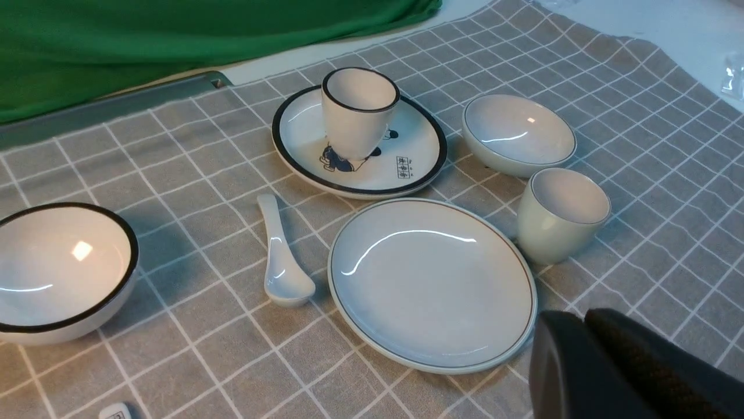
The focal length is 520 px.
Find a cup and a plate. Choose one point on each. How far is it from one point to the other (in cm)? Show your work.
Cup: at (360, 99), depth ≈ 53.4 cm
Plate: at (432, 283), depth ≈ 46.4 cm
Gap in the image plane ≈ 18.9 cm
Depth gap = 53.4 - 46.4 = 7.0 cm
Total distance = √(gap in the image plane² + depth gap²) = √(18.9² + 7.0²) = 20.2 cm
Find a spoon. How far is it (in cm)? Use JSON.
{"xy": [288, 283], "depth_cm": 43.4}
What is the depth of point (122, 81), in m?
0.575
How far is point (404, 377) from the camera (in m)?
0.403
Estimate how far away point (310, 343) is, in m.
0.411
